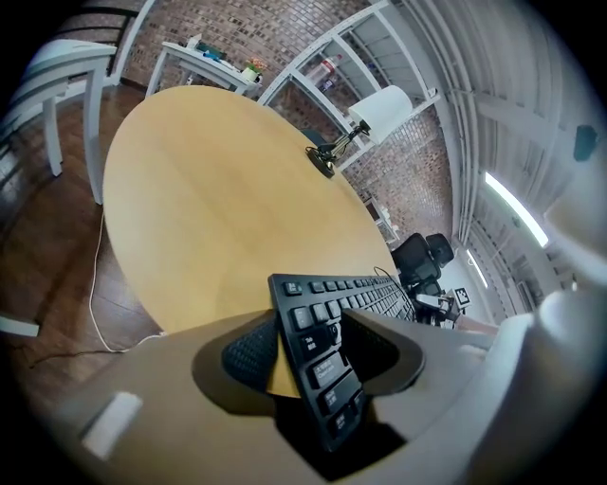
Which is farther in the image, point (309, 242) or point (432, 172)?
point (432, 172)

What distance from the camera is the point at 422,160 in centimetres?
180.8

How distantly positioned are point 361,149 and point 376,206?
4.175 feet

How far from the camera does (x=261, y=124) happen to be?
0.34m

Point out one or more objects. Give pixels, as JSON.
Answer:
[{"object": "keyboard", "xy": [327, 327]}]

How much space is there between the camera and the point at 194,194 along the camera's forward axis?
111mm

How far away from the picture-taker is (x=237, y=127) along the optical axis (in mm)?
234

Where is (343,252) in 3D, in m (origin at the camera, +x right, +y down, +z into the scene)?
(0.076, 0.023, 0.278)

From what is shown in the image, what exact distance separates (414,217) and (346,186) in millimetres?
3163

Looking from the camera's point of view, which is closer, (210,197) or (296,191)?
(210,197)

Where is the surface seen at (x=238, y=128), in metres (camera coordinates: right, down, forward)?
(-0.139, -0.233, 0.235)

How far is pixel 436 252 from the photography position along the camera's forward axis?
1073mm

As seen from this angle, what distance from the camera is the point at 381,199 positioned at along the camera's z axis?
245.8 centimetres

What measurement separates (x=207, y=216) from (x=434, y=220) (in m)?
4.52

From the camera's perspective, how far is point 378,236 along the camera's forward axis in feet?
2.27

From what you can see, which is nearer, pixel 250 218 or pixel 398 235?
pixel 250 218

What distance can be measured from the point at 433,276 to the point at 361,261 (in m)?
1.51

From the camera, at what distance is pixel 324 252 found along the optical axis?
8.83 inches
